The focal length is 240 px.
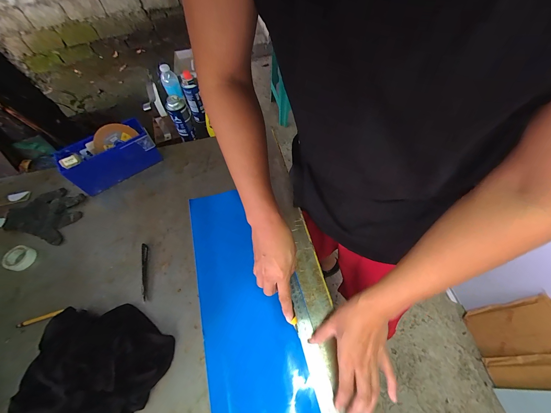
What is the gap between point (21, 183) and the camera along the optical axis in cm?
65.2

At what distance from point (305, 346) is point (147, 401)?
28.2 centimetres

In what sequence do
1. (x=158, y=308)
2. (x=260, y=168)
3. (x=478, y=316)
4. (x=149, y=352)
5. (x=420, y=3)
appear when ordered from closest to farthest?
(x=420, y=3) < (x=260, y=168) < (x=149, y=352) < (x=158, y=308) < (x=478, y=316)

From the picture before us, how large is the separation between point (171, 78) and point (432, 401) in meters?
1.631

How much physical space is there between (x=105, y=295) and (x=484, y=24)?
2.328ft

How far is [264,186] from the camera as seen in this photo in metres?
0.391

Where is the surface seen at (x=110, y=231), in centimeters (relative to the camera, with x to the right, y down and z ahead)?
(-40.8, 6.2, 59.1)

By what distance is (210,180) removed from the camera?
2.175ft

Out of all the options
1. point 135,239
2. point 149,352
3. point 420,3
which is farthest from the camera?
point 135,239

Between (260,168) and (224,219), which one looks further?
(224,219)

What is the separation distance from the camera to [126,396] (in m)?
0.391

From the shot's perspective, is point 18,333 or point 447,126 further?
point 18,333

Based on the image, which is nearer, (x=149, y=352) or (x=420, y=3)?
(x=420, y=3)

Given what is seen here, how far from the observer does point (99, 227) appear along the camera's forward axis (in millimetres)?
597

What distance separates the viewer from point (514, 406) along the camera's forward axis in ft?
2.914

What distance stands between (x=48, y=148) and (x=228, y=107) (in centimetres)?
156.1

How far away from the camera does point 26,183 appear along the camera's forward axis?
2.162ft

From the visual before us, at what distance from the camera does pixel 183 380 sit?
42.3 centimetres

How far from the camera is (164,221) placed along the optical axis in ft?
1.934

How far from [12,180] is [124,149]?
1.159 feet

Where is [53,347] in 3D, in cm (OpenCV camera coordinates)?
(-39.0, 24.7, 42.0)

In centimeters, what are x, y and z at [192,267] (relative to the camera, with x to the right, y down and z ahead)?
(-18.1, 13.3, 52.2)

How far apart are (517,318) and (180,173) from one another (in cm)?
130.5
